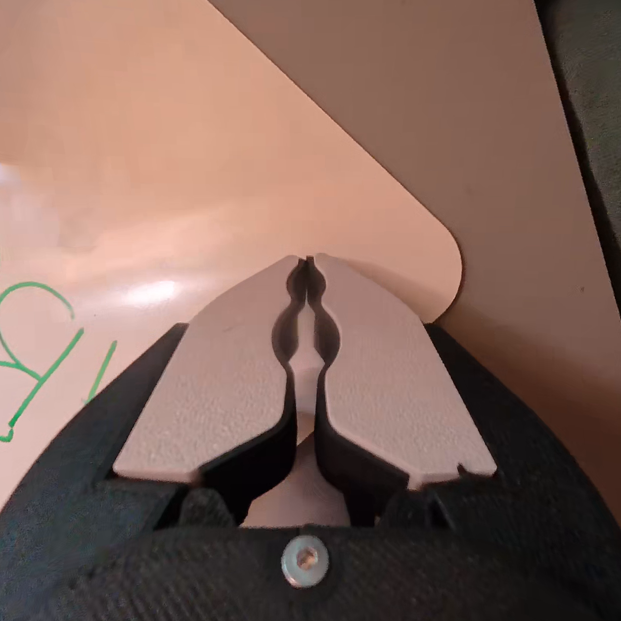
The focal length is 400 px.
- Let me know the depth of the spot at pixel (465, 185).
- I'd say 5.5 inches.
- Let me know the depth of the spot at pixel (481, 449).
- I'd say 2.8 inches.
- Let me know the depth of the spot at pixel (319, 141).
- I'd say 5.8 inches.
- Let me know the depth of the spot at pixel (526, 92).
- I'd say 5.3 inches.
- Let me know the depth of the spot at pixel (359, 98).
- I'd say 5.7 inches.
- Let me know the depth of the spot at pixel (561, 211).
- I'd say 5.3 inches.
